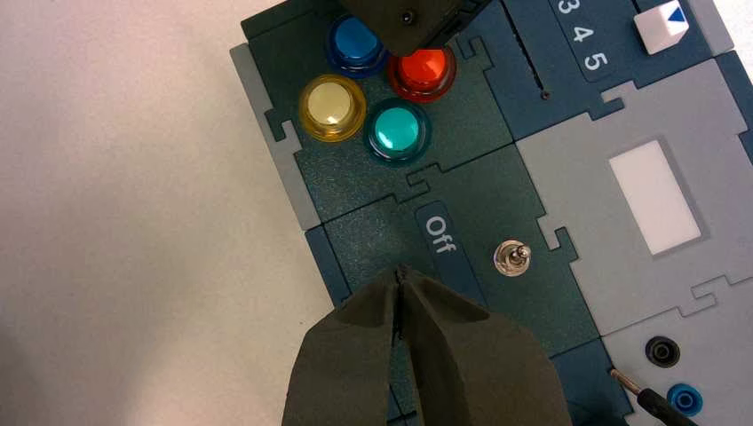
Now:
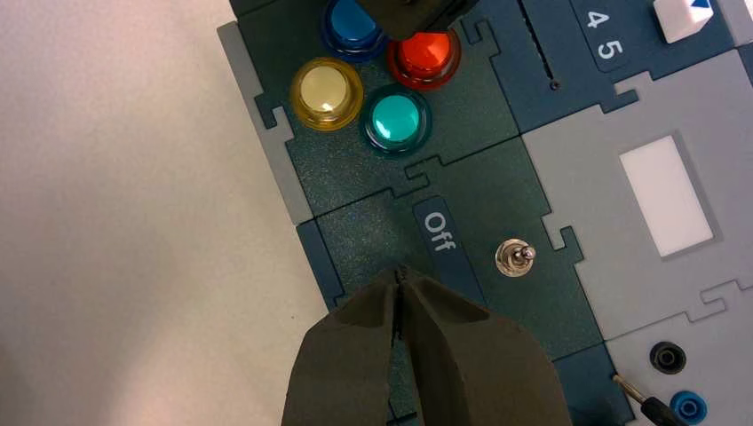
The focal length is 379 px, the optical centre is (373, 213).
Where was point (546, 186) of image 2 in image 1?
[540, 190]
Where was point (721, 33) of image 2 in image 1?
[699, 44]
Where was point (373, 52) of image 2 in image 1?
[375, 69]
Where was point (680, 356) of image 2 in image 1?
[675, 350]
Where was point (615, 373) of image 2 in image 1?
[612, 367]
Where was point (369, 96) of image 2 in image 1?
[372, 109]
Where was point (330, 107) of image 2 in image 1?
[335, 120]
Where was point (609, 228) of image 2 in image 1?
[601, 228]
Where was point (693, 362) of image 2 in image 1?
[687, 355]
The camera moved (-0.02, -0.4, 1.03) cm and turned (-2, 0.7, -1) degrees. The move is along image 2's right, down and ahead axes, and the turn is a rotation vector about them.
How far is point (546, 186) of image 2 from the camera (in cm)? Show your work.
Same point in image 1: (540, 190)
Lens distortion: small
Without the rotation = (540, 190) rotated by (2, -0.7, 1) degrees = (535, 180)
Disparity in x = 535 - 546 = -11 px
Pixels from centre = 535 - 373 = 162 px
Depth = (focal length * move right - pixels from centre * move ahead) / disparity = (379 * (-0.02) - 162 * 1.03) / (-11) = (-7.58 - 166.86) / (-11) = -174.44 / (-11) = 15.9 cm
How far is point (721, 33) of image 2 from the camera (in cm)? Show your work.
Same point in image 1: (699, 44)
Lens distortion: small
Without the rotation = (699, 44) rotated by (2, -0.7, 1) degrees = (699, 36)
Disparity in x = 699 - 721 = -22 px
Pixels from centre = 699 - 373 = 326 px
Depth = (focal length * move right - pixels from centre * move ahead) / disparity = (379 * (-0.02) - 326 * 1.03) / (-22) = (-7.58 - 335.78) / (-22) = -343.36 / (-22) = 15.6 cm
